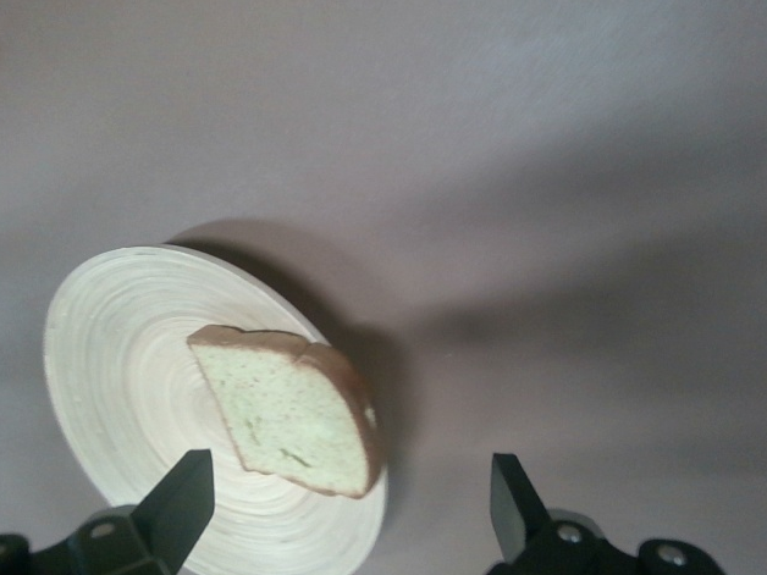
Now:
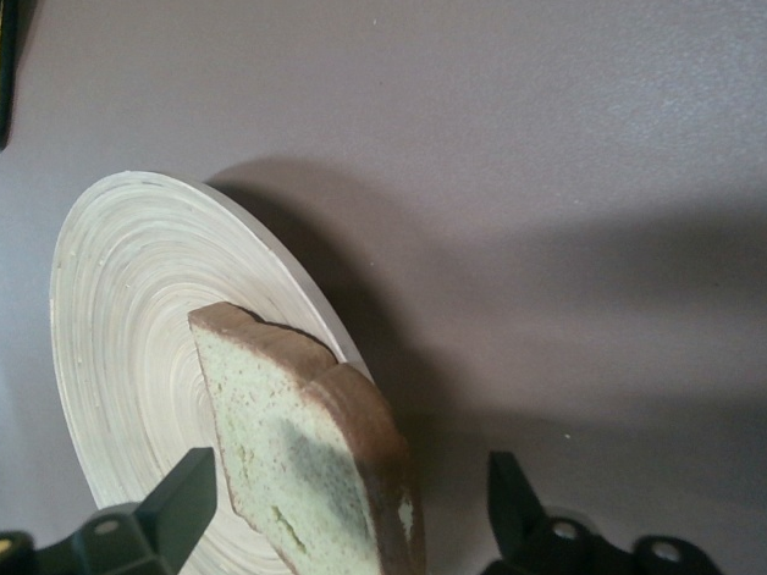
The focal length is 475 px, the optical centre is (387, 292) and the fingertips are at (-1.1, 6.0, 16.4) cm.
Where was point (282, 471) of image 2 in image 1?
[287, 420]
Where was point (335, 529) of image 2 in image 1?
[330, 438]
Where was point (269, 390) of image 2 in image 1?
[270, 370]
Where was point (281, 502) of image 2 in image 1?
[288, 441]
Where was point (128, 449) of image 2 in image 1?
[134, 459]
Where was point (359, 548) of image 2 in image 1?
[348, 442]
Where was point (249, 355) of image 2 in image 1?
[251, 353]
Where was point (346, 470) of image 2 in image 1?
[333, 398]
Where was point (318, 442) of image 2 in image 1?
[311, 390]
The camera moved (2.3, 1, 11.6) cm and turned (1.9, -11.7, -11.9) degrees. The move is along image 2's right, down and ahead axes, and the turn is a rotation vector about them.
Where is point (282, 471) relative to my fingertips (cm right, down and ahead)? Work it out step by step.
Same point in image 1: (287, 420)
Lens distortion: small
Without the rotation = (287, 420) rotated by (-1.9, 11.7, 11.9) degrees = (359, 420)
Parallax in x = 359 - 282 = 77 px
Pixels from centre = 359 - 387 = -28 px
Depth = (focal length · move right - pixels from centre · move ahead) / parallax = (475 · 2.3 - (-28) · 11.6) / 77 = (1092.5 - (-324.8)) / 77 = 1417.3 / 77 = 18.4 cm
Right of the camera = (x - centre x) · depth / focal length = (282 - 387) · 18.4 / 475 = -4.1 cm
Down from the camera = (y - centre y) · depth / focal length = (471 - 292) · 18.4 / 475 = 6.9 cm
Offset = (right, down, depth) - fingertips = (-4.1, 6.9, 18.4) - (-1.1, 6.0, 16.4) = (-3.0, 0.9, 2.0) cm
Between the fingers? no
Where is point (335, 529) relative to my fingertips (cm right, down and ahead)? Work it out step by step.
Same point in image 1: (330, 438)
Lens distortion: small
Without the rotation = (330, 438) rotated by (-1.9, 11.7, 11.9) degrees = (396, 449)
Parallax in y = 449 - 529 = -80 px
Pixels from centre = 449 - 292 = 157 px
Depth = (focal length · move down - pixels from centre · move ahead) / parallax = (475 · 1 - 157 · 11.6) / (-80) = (475 - 1821.2) / (-80) = -1346.2 / (-80) = 16.8 cm
Right of the camera = (x - centre x) · depth / focal length = (335 - 387) · 16.8 / 475 = -1.8 cm
Down from the camera = (y - centre y) · depth / focal length = (529 - 292) · 16.8 / 475 = 8.4 cm
Offset = (right, down, depth) - fingertips = (-1.8, 8.4, 16.8) - (-1.1, 6.0, 16.4) = (-0.7, 2.4, 0.4) cm
Between the fingers? no
